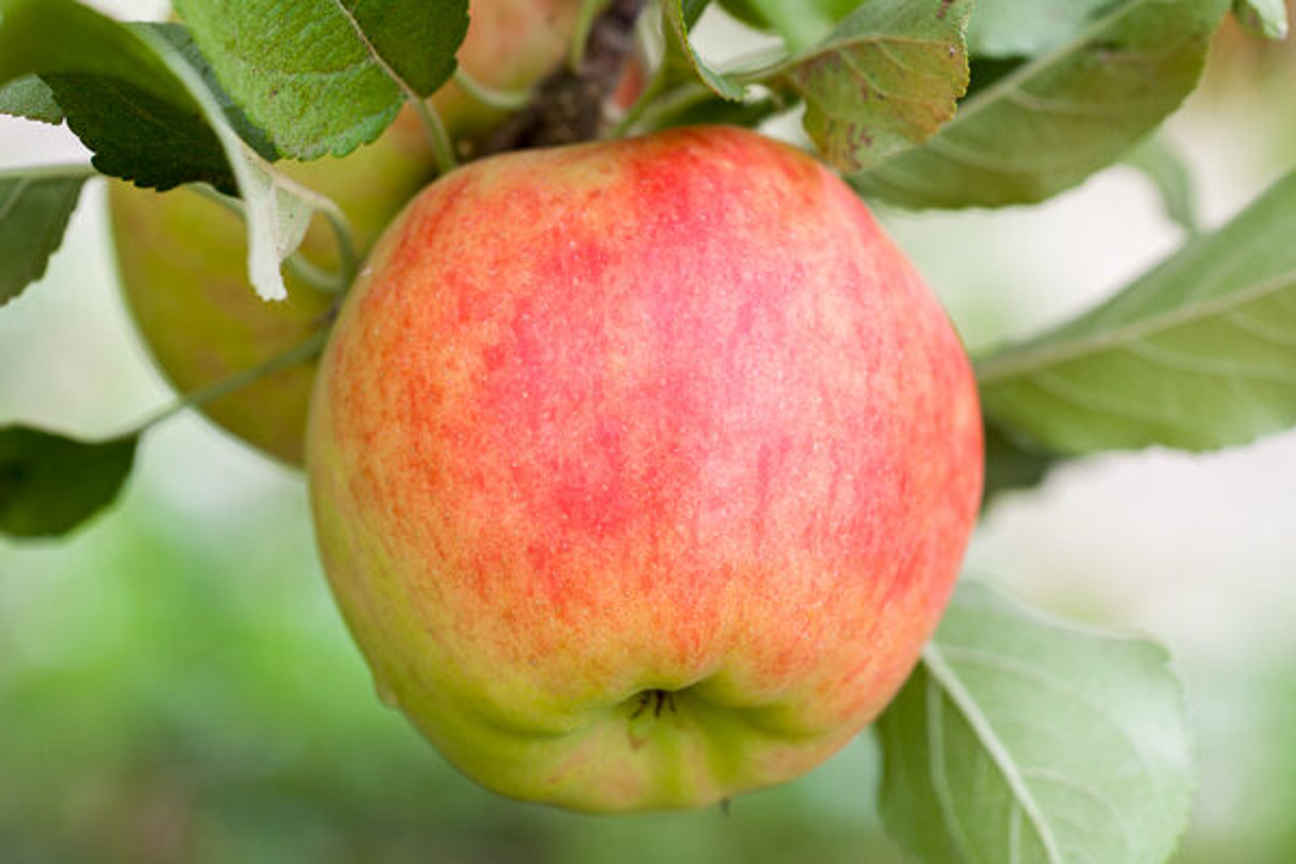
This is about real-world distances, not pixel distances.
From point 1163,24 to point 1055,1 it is 0.015 meters.
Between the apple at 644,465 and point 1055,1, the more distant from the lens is point 1055,1.
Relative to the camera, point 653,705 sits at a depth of 0.283 meters.
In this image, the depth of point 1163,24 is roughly 0.294 meters.
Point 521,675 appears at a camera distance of 0.259 meters.
